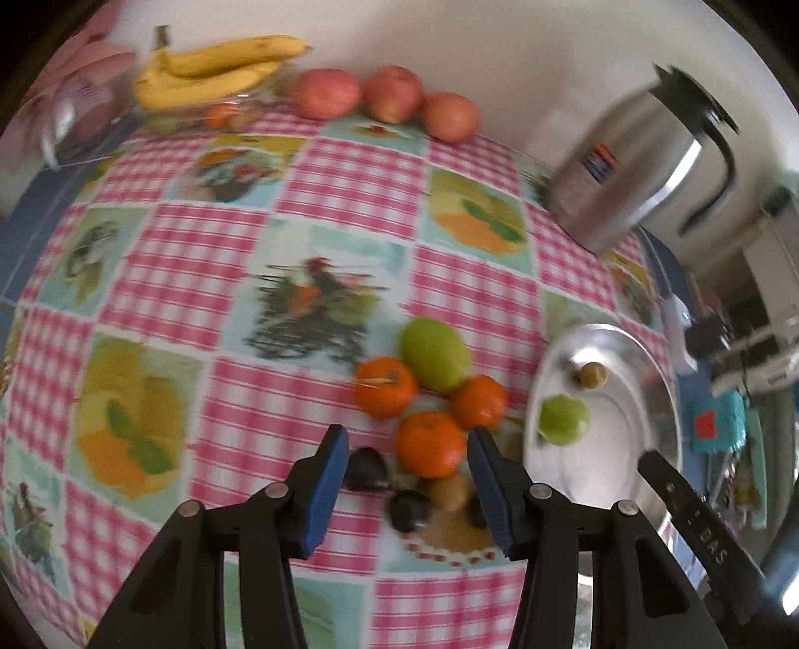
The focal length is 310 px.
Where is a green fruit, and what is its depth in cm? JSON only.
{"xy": [434, 350], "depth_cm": 18.2}
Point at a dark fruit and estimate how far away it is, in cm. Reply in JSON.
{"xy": [409, 507], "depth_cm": 15.9}
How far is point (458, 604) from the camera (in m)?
0.159
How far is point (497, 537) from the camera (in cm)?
7.3
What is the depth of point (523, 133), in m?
0.339
